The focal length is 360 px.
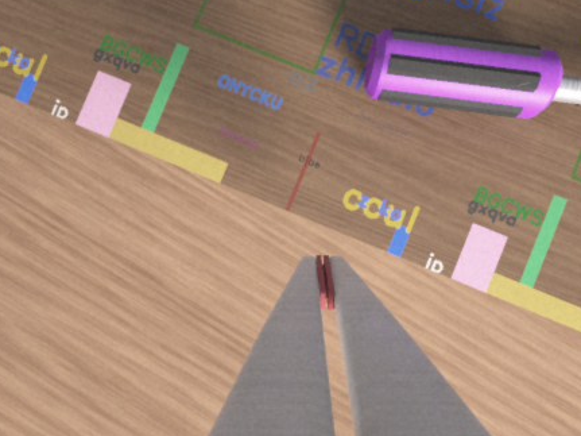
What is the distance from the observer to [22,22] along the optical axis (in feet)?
0.533

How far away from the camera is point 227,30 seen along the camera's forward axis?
16.2 centimetres

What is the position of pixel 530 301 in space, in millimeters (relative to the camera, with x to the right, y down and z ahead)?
(103, 36, 157)

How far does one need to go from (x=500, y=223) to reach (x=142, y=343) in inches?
6.44

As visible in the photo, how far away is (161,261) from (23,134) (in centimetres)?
8.4

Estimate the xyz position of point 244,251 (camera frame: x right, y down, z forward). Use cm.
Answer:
(-2.0, 1.5, 15.8)

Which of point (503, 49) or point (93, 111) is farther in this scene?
point (93, 111)

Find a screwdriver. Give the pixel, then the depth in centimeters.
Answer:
[479,76], 13.4 centimeters

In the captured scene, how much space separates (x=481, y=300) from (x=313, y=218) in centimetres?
8.1

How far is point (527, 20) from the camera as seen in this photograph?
16.2 cm

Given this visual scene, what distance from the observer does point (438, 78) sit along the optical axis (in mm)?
136

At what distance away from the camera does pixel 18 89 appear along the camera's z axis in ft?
0.529

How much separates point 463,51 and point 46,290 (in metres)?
0.195

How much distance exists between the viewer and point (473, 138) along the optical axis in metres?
0.160

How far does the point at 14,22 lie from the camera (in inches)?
6.40

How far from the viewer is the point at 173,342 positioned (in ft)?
0.513

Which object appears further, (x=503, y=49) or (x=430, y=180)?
(x=430, y=180)
